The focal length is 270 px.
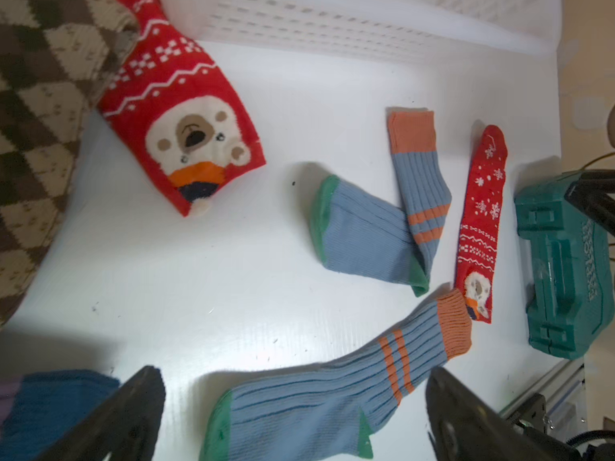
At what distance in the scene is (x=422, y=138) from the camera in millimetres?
306

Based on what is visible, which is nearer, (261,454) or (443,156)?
(261,454)

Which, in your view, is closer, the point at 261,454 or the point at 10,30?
the point at 10,30

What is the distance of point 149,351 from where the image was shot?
0.17 metres

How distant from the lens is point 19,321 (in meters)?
0.14

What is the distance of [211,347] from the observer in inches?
7.48

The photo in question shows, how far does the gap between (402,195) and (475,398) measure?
233mm

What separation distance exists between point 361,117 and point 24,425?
300 mm

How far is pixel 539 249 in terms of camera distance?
40.8 cm

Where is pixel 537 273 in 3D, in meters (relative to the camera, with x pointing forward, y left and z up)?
(0.416, -0.337, -0.058)

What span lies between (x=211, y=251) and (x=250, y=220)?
3.6cm

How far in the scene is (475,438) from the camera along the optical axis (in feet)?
0.24

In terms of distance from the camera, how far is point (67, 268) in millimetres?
146

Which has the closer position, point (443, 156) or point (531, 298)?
point (443, 156)

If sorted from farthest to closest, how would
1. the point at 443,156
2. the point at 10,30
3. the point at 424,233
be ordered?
the point at 443,156 → the point at 424,233 → the point at 10,30

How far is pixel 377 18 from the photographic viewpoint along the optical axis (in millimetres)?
139

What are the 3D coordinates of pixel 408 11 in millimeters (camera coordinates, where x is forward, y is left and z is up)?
(145, -54, 110)

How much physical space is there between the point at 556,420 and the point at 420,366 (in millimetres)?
413

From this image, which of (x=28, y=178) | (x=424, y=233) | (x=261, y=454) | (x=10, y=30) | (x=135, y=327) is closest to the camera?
(x=10, y=30)

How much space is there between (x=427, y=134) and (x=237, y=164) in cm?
23.1

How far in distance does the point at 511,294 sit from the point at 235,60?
1.546ft

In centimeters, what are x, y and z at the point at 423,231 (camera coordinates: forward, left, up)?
(29.1, -12.1, -0.1)

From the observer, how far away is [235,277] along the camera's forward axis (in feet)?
0.65
